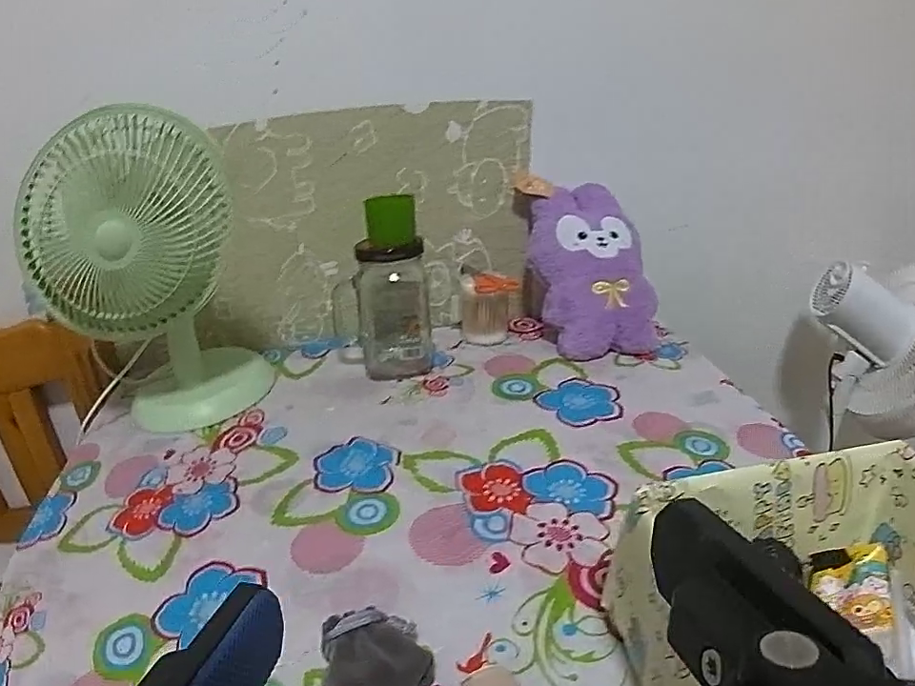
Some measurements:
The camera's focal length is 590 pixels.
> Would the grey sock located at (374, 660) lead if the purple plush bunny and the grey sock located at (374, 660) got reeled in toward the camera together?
yes
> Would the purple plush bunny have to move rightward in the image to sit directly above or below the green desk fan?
no
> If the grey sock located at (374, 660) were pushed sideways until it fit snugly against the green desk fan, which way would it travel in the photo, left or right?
left
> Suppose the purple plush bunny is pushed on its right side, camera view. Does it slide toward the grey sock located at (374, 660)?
yes
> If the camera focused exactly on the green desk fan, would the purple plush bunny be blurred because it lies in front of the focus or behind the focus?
behind the focus
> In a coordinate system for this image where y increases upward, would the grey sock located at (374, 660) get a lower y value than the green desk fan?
yes
